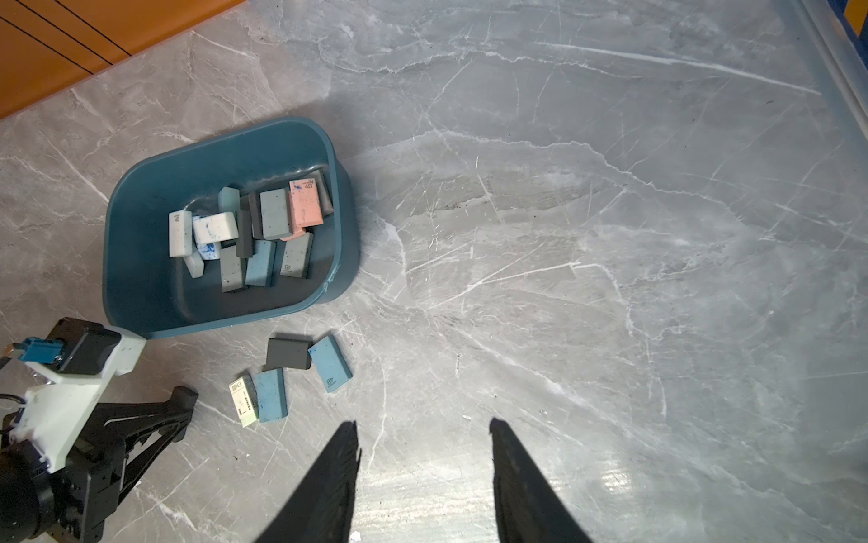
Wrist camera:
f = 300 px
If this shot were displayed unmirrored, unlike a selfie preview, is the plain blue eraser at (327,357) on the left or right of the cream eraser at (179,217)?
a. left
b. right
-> b.
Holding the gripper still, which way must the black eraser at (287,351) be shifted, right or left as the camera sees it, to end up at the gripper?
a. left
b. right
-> b.
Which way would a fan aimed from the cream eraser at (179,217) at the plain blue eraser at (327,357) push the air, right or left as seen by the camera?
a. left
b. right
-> b.
